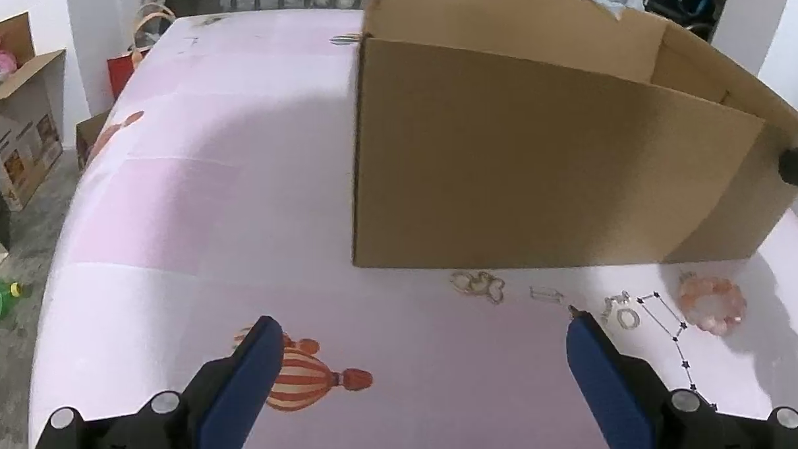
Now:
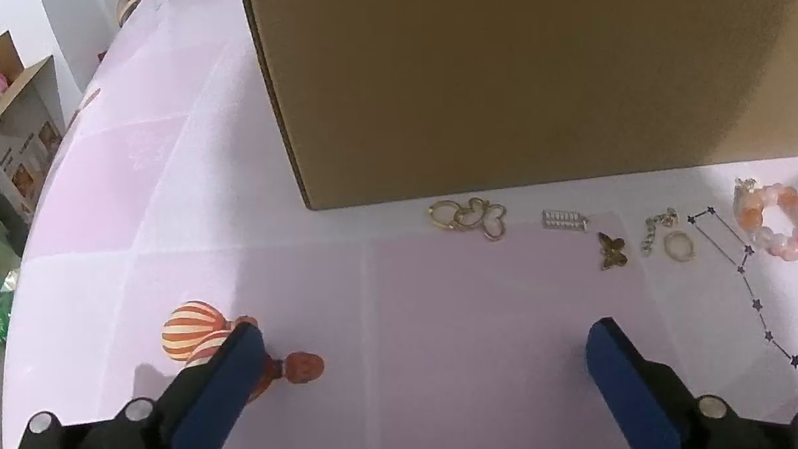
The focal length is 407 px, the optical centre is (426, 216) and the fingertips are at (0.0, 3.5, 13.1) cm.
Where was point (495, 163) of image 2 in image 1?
[502, 250]
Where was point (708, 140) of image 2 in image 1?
[660, 243]
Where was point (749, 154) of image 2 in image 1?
[695, 256]
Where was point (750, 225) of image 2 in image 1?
[686, 307]
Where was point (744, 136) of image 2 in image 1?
[692, 241]
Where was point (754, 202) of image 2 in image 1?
[691, 290]
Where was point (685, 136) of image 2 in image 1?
[642, 241]
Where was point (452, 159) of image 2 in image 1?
[473, 244]
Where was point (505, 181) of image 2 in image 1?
[504, 264]
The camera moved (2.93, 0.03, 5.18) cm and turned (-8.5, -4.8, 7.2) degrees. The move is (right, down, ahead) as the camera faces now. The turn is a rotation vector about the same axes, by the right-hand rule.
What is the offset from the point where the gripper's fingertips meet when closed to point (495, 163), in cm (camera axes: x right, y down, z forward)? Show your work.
Same point in image 1: (502, 250)
Lens distortion: small
Without the rotation = (502, 250) rotated by (8.5, 4.8, -7.2) degrees = (538, 178)
Parallax in x = 538 - 495 = 43 px
Pixels from centre = 538 - 426 = 112 px
Depth = (focal length * move right - pixels from centre * move ahead) / parallax = (407 * 2.93 - 112 * 5.18) / 43 = (1192.51 - 580.16) / 43 = 612.35 / 43 = 14.2 cm
Right of the camera = (x - centre x) * depth / focal length = (495 - 426) * 14.2 / 407 = 2.4 cm
Down from the camera = (y - centre y) * depth / focal length = (163 - 216) * 14.2 / 407 = -1.8 cm
From the fingertips = (right, down, depth) - fingertips = (2.4, -1.8, 14.2) - (0.0, 3.5, 13.1) = (2.4, -5.3, 1.1) cm
Is that point where the fingertips would close? no
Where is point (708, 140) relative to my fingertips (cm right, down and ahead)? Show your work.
Same point in image 1: (660, 243)
Lens distortion: too large to triangulate
Depth by eye ≈ 15.1 cm
Right of the camera ≈ 12.9 cm
Down from the camera ≈ -3.5 cm
From the fingertips = (right, down, depth) - fingertips = (12.9, -3.5, 15.1) - (0.0, 3.5, 13.1) = (12.9, -7.0, 2.0) cm
Is that point where the fingertips would close? no
